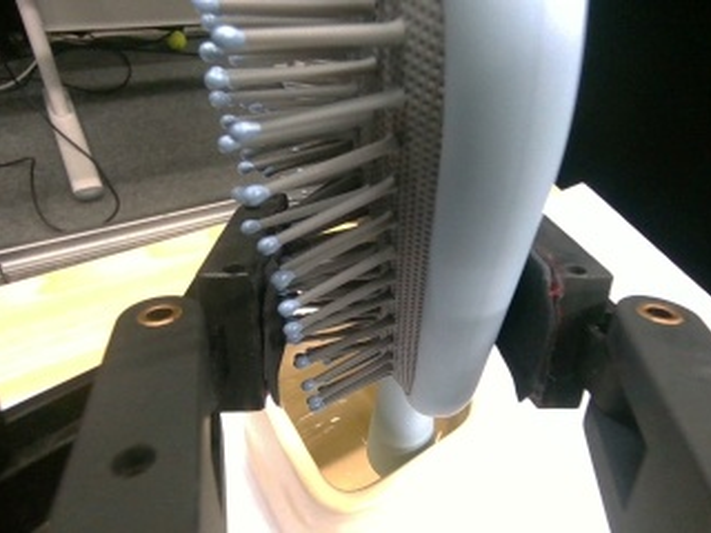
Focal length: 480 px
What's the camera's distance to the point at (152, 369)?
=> 6.5cm
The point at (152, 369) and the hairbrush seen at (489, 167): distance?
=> 5.3cm
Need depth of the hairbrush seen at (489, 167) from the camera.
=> 6.5cm
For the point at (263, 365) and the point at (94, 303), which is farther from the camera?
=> the point at (94, 303)
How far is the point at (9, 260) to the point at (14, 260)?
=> 0.9cm
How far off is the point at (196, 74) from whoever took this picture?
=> 167.1cm
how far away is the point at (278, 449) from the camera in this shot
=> 17.6cm
